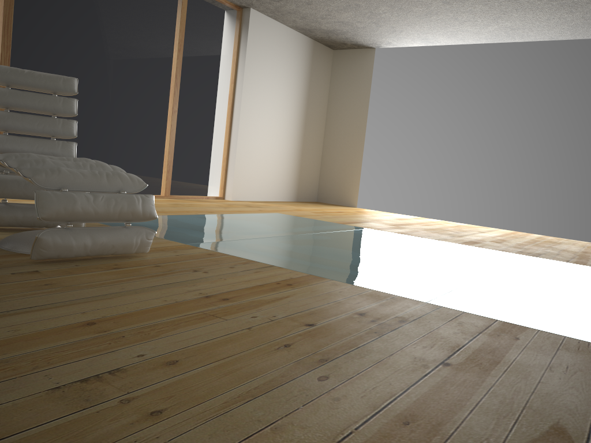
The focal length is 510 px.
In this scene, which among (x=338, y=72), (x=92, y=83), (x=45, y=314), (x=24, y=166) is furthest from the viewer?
(x=338, y=72)

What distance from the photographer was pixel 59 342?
1.30 m

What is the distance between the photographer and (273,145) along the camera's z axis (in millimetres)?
7196

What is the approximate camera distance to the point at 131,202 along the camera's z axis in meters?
2.35

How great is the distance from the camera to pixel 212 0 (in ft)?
20.0

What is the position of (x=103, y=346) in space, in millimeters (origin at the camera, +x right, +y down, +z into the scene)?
(-488, 358, 1301)

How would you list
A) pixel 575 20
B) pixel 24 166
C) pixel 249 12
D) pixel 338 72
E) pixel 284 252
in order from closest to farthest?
1. pixel 24 166
2. pixel 284 252
3. pixel 575 20
4. pixel 249 12
5. pixel 338 72

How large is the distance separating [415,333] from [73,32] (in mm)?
4365

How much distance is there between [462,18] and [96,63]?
408cm

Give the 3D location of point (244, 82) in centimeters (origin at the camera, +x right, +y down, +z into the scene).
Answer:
(-65, -157, 652)

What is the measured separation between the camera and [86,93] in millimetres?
4898

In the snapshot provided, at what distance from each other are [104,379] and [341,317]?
2.95ft

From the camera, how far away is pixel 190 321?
1581 millimetres

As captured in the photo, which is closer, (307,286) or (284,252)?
(307,286)

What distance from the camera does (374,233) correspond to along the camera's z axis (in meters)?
4.61

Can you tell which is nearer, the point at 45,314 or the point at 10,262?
the point at 45,314

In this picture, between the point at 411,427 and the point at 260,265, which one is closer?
the point at 411,427

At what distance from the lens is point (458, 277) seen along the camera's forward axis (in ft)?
9.29

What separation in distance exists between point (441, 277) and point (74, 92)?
2.72m

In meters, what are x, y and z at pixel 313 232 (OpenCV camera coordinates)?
(0.15, 0.21, 4.20)

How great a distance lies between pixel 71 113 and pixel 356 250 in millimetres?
2157

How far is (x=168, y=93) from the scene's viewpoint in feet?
18.8

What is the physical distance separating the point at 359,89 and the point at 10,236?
20.7 feet
